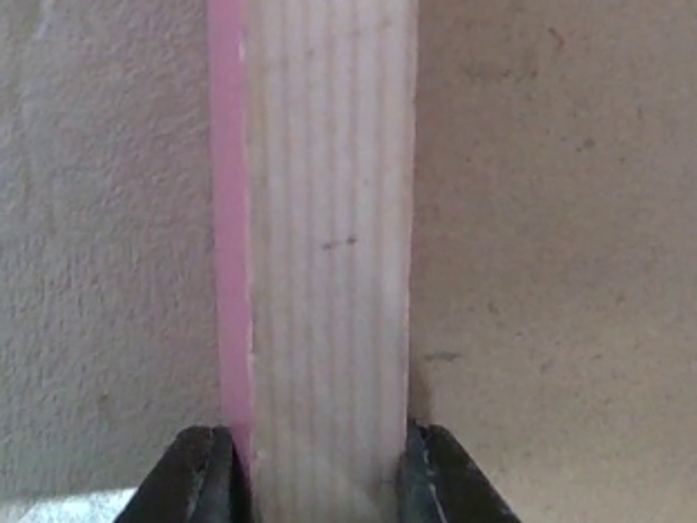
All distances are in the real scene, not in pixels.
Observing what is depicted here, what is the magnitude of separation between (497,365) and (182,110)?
0.148ft

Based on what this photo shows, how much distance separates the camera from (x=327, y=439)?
0.257ft

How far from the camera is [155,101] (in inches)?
3.39

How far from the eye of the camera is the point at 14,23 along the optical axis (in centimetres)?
7.9

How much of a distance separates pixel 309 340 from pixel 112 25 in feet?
0.118

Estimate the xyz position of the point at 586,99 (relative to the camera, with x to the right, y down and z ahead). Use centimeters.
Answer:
(2.5, -1.7, 9.1)

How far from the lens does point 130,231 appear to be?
90 millimetres

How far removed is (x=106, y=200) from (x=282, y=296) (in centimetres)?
2.6

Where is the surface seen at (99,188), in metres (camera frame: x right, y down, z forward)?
(-0.025, -0.007, 0.087)

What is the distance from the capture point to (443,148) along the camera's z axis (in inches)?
3.51

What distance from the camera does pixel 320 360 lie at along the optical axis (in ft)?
0.250

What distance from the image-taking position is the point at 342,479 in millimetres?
79

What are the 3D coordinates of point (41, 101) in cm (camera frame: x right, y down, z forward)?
(-3.0, -1.6, 8.3)

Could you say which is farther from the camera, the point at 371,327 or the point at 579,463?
the point at 579,463

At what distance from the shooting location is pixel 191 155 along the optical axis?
0.292 ft

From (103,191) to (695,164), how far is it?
64mm

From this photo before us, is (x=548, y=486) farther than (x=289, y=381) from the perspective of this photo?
Yes

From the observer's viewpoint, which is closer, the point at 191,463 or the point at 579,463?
the point at 191,463

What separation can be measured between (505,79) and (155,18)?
3.6cm

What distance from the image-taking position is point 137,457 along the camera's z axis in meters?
0.100
